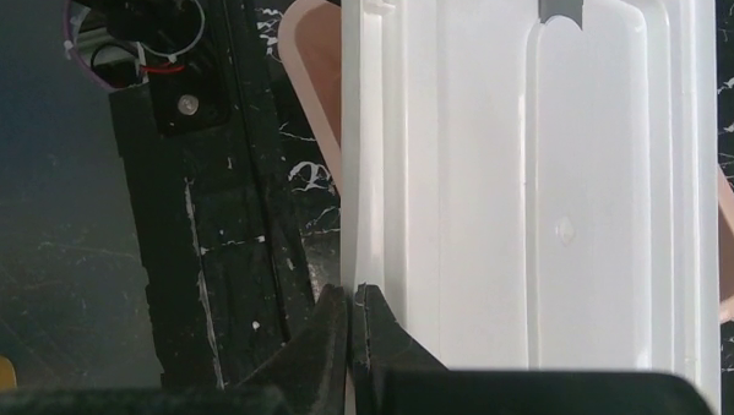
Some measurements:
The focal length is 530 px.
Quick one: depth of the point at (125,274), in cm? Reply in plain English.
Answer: The point at (125,274) appears at a camera distance of 48.5 cm.
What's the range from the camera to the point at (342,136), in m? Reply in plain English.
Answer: From where the picture was taken, the point at (342,136) is about 0.151 m away.
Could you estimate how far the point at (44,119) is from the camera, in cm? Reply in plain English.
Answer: The estimated depth of the point at (44,119) from the camera is 50.9 cm.
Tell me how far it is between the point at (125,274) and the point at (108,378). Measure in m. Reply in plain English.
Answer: The real-world distance between the point at (125,274) and the point at (108,378) is approximately 0.096 m.
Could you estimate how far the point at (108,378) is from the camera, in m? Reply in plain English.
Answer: The point at (108,378) sits 0.475 m from the camera.
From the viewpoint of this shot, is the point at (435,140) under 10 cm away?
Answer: No.
